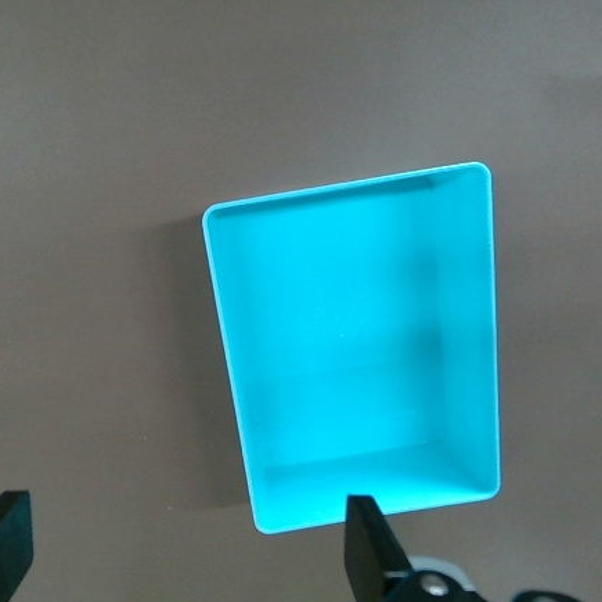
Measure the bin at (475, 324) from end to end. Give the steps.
Actual size ≈ 32.5 cm
Opposite edges: (343, 184), (396, 512)
Size in the image = √((396 − 343)² + (512 − 184)²) = 332 px
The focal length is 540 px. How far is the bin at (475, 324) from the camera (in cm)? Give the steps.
Depth = focal length × actual size / size in the image = 540 × 32.5 / 332 = 52.9 cm
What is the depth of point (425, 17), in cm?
49.8
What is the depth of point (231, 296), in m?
0.562
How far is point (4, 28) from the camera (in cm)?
49.2
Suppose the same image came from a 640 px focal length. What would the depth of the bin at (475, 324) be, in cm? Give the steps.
Depth = focal length × actual size / size in the image = 640 × 32.5 / 332 = 62.7 cm
